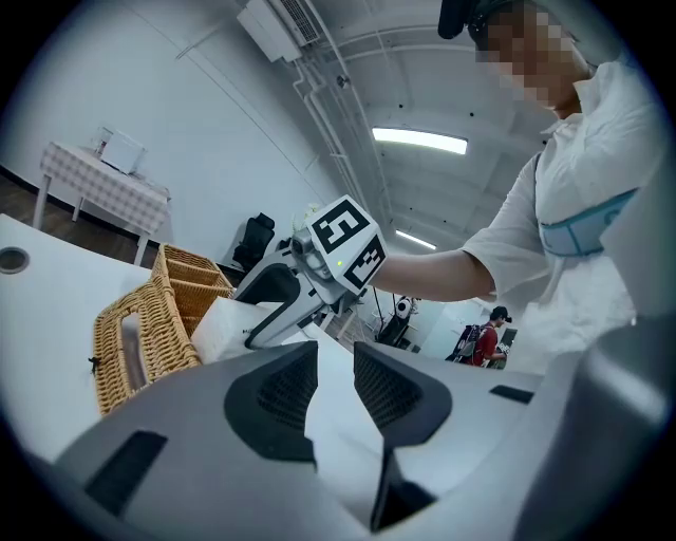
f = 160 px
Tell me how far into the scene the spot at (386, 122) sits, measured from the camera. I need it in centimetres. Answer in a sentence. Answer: Measured from the camera, the spot at (386, 122) is 206.4 centimetres away.
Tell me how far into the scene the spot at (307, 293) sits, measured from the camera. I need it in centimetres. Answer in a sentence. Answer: Measured from the camera, the spot at (307, 293) is 16.8 centimetres away.
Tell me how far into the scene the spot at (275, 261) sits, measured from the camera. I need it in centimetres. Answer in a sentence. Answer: Measured from the camera, the spot at (275, 261) is 20.0 centimetres away.
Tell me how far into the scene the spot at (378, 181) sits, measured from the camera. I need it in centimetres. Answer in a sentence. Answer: Measured from the camera, the spot at (378, 181) is 354.9 centimetres away.
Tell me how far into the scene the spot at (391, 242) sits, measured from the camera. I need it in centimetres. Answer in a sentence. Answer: Measured from the camera, the spot at (391, 242) is 528.5 centimetres away.
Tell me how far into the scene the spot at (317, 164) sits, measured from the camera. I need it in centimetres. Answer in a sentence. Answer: Measured from the camera, the spot at (317, 164) is 269.2 centimetres away.
